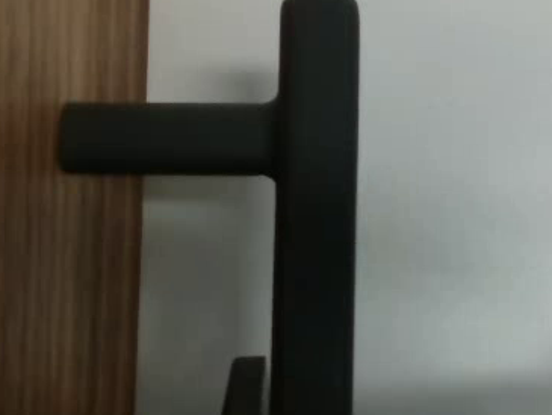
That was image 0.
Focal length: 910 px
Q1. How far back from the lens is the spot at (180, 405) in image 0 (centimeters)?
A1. It's about 22.2 centimetres away.

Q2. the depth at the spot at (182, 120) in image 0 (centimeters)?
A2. Somewhere near 17.5 centimetres.

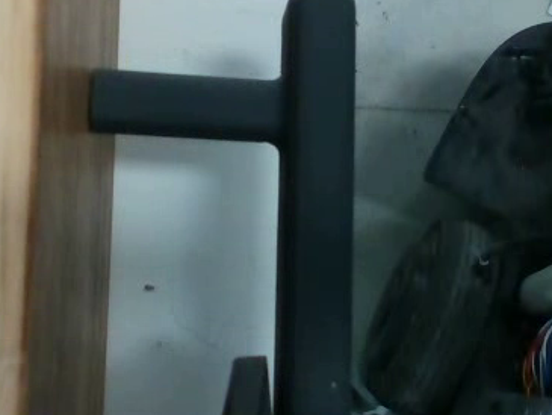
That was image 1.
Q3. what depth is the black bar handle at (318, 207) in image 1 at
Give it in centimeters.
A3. The black bar handle at (318, 207) in image 1 sits about 16.7 centimetres away.

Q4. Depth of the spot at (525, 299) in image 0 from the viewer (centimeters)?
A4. It's roughly 21.5 centimetres from the lens.

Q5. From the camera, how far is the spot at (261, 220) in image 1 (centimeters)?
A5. Roughly 25.5 centimetres.

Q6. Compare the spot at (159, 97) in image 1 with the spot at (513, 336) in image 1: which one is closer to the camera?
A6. The spot at (159, 97) in image 1.

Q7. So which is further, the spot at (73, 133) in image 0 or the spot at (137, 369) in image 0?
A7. The spot at (137, 369) in image 0 is farther.

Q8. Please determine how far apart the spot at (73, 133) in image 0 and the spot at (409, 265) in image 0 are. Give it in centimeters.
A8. Looks like 8.8 centimetres.

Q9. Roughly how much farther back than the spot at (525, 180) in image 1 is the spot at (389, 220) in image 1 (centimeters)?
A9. Close to 10.1 centimetres.

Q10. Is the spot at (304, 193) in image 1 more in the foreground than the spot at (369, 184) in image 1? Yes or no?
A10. yes

